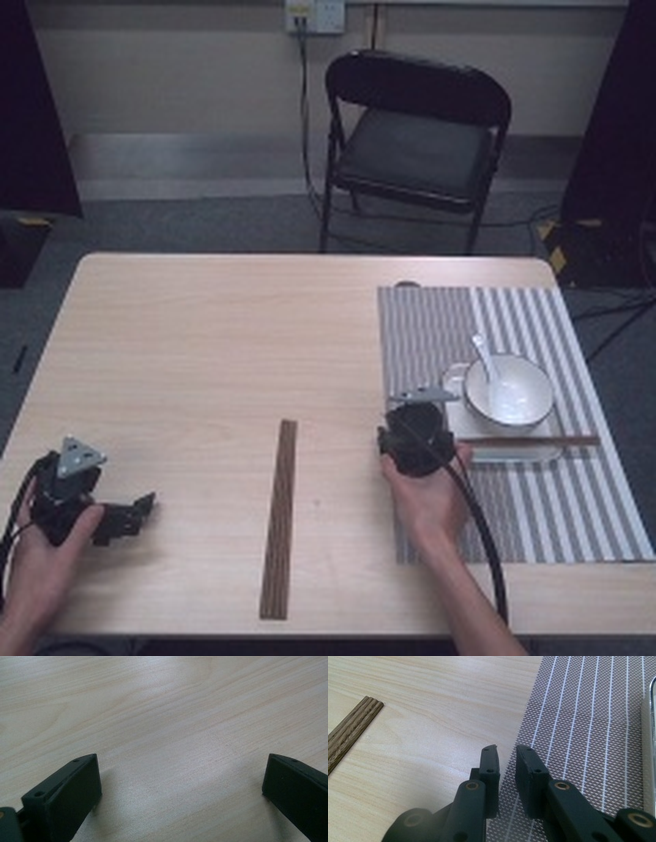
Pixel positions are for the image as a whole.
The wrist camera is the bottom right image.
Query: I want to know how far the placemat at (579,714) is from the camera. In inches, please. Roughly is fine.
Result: I'd say 5 in.
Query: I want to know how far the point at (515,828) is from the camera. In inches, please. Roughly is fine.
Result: I'd say 4 in.
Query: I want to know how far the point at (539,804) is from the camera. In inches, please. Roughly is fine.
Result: I'd say 3 in.
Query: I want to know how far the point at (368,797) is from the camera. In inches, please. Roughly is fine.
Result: I'd say 4 in.
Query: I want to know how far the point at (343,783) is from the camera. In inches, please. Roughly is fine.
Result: I'd say 5 in.
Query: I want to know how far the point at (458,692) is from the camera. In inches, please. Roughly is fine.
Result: I'd say 6 in.
